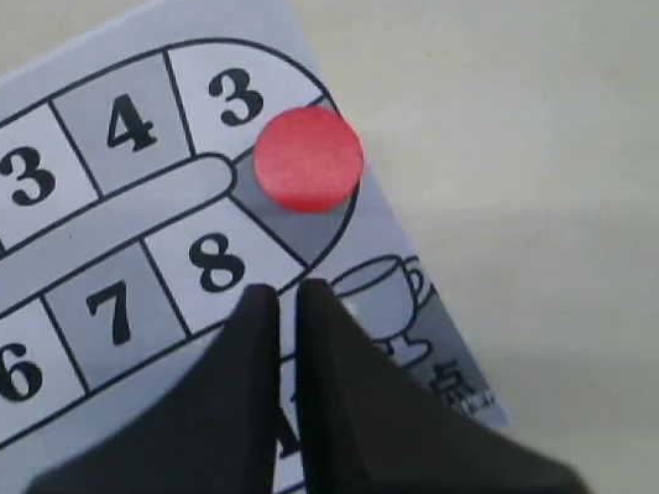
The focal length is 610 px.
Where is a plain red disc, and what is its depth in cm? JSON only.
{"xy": [309, 160], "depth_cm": 18.5}
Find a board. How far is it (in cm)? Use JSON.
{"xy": [29, 178], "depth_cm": 24.7}
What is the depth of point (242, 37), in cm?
24.3
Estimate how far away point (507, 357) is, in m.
0.232
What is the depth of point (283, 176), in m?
0.185
